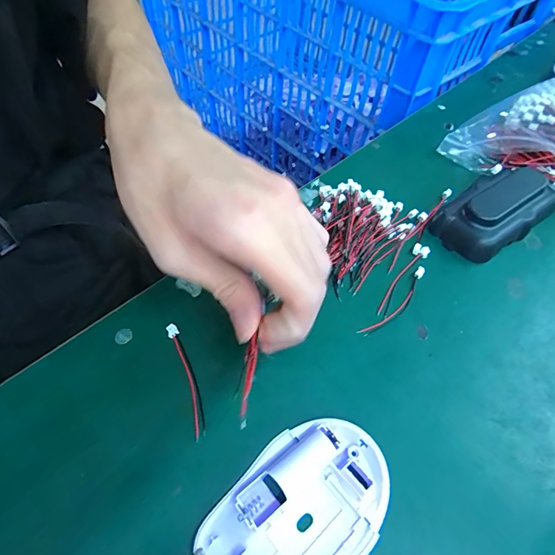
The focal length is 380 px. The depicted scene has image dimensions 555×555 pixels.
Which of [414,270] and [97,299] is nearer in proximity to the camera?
[414,270]

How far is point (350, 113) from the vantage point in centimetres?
53.1

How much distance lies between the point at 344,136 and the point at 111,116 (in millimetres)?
429

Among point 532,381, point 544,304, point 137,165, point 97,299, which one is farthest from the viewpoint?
point 97,299

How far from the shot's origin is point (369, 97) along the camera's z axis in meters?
0.495

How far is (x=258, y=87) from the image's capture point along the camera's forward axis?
64.6 cm

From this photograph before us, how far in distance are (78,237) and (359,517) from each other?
283 millimetres

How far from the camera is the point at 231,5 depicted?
0.586m

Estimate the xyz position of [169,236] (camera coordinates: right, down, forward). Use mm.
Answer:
(-52, -19, 183)

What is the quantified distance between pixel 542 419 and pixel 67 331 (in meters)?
0.325

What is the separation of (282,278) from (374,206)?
0.524ft

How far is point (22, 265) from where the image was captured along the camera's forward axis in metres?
0.296

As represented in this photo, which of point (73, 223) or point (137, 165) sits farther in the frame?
point (73, 223)

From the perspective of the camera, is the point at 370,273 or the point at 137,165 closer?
the point at 137,165

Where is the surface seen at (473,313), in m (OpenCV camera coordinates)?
(0.129, 0.024, 0.253)

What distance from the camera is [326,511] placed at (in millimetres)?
184

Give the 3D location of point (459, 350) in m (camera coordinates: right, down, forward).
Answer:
(0.113, 0.045, 0.238)

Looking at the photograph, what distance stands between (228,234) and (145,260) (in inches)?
7.48

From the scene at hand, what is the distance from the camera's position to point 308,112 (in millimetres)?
602

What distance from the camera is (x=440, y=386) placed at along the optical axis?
226 mm

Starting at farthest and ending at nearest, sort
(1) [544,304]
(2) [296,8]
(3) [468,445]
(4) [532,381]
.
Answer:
1. (2) [296,8]
2. (1) [544,304]
3. (4) [532,381]
4. (3) [468,445]

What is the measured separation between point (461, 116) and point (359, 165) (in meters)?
0.131

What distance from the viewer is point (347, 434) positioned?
0.200m
